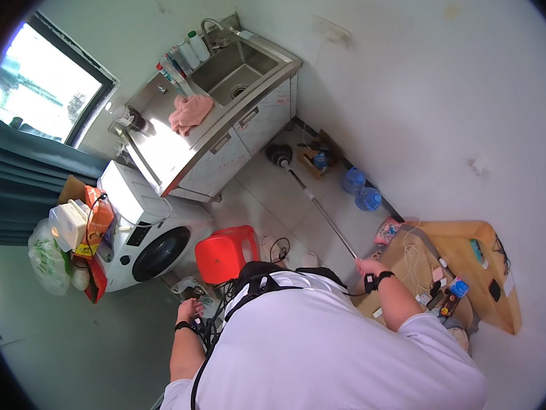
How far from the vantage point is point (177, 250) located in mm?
1224

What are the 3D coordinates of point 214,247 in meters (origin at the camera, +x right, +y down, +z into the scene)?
(-0.301, 0.214, 1.029)

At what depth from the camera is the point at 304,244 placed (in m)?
1.409

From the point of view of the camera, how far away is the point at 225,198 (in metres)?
1.477

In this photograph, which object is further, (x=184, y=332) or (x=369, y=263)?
(x=369, y=263)

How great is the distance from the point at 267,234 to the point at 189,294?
0.701 metres

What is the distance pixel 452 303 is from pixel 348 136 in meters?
1.235

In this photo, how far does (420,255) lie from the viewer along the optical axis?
920 millimetres

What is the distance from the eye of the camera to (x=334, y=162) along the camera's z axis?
132.5 cm

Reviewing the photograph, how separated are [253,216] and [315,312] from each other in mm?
1151

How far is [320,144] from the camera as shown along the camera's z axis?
1309 millimetres

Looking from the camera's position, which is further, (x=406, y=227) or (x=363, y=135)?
(x=406, y=227)

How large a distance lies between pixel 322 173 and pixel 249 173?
49.6cm

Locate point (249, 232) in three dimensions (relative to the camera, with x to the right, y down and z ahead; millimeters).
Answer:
(-152, 183, 1362)

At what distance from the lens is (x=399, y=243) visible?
40.61 inches

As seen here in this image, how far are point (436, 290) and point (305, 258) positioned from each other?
891 millimetres

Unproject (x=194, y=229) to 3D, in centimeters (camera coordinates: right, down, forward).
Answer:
(-49.8, 15.3, 125.8)

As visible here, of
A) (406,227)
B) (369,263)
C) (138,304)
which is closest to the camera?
(369,263)

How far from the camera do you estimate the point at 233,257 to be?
3.358 feet

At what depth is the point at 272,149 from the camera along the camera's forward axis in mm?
1421

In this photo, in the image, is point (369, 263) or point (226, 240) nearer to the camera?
point (369, 263)

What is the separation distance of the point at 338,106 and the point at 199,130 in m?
0.666

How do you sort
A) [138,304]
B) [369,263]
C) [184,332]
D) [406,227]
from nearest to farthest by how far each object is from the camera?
1. [184,332]
2. [369,263]
3. [138,304]
4. [406,227]
